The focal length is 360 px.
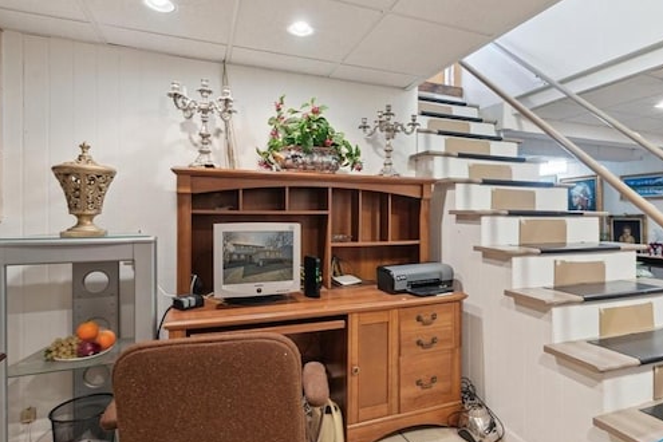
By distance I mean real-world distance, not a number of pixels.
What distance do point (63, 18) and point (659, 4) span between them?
3609mm

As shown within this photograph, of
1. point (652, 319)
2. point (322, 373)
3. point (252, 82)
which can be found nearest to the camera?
point (322, 373)

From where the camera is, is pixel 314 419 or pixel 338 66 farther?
pixel 338 66

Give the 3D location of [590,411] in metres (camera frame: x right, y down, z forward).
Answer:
(1.18, 0.86, 1.56)

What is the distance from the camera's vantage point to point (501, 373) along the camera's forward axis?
2.08 meters

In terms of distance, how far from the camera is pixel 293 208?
254 centimetres

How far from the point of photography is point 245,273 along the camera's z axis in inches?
81.4

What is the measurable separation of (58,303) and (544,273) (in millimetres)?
2801

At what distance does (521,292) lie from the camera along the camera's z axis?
1898 mm

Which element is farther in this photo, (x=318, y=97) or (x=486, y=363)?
(x=318, y=97)

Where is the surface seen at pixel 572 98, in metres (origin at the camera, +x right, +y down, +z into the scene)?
(1.95, -0.99, 2.72)

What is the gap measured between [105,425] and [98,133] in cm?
171

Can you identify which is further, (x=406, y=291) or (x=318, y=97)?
(x=318, y=97)

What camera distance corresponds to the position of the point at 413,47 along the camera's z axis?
84.9 inches

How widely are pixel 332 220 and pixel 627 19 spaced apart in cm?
257

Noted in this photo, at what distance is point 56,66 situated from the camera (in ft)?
7.19

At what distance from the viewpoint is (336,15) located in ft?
6.03

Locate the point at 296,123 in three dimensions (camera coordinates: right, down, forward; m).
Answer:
(-0.21, -0.63, 2.33)

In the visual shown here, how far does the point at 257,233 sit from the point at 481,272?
1.39 meters

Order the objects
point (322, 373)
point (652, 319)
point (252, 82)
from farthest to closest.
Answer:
1. point (252, 82)
2. point (652, 319)
3. point (322, 373)

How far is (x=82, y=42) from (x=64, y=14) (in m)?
0.33

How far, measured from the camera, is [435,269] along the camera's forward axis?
7.56 ft

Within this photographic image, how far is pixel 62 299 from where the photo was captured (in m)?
2.22
